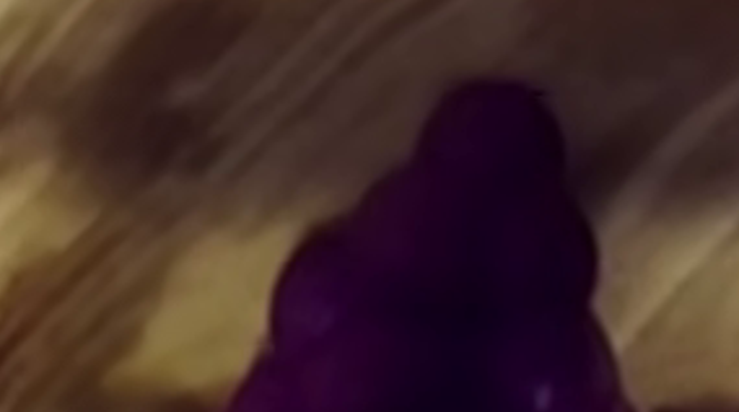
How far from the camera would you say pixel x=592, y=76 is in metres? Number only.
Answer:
0.143
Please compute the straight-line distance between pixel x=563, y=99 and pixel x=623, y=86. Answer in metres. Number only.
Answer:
0.009
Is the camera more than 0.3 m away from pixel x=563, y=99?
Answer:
no
